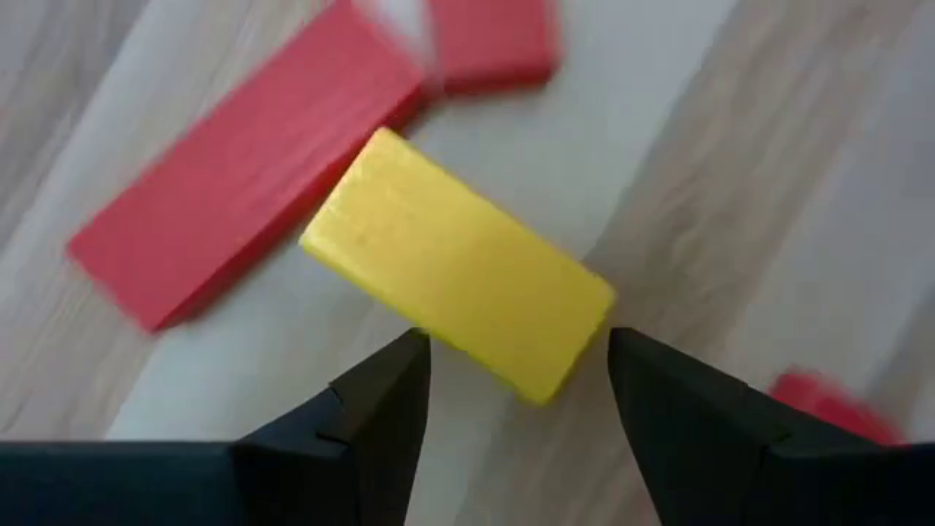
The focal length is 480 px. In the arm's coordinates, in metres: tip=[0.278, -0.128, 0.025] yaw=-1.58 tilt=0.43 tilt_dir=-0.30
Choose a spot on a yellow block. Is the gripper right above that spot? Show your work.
Yellow block: pixel (455, 263)
Spot straight below the gripper: (515, 349)
Error right in the picture ≈ -0.015 m
Error up in the picture ≈ 0.019 m
Picture right, in the arm's axes = (cos(yaw), sin(yaw)) = (cos(-1.58), sin(-1.58)) = (-0.009, -1.000)
Picture up, in the arm's axes = (-sin(yaw), cos(yaw)) = (1.000, -0.009)
Move = error right × picture right + error up × picture up = -0.015 × (-0.009, -1.000) + 0.019 × (1.000, -0.009) = (0.019, 0.015) m
New position = tip + move = (0.278, -0.128) + (0.019, 0.015) = (0.297, -0.113) m
Distance to move = √(0.019² + 0.015²) = 0.024 m
Lined up (within 0.02 m)? 0.024 ≥ 0.02, so no
